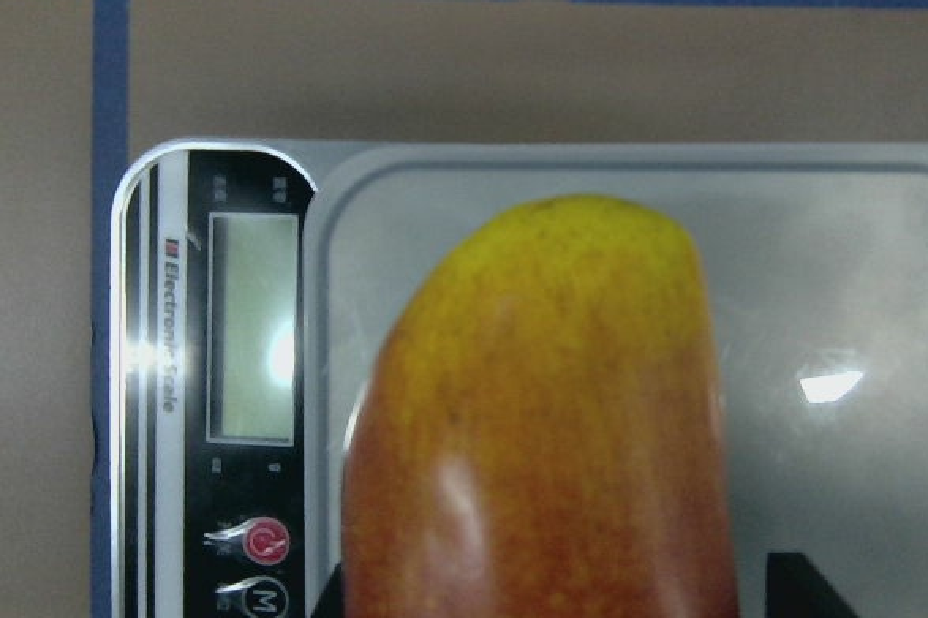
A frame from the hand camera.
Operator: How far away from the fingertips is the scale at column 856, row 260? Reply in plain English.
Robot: The straight-line distance between the gripper tips and the scale at column 856, row 260 is 90 mm.
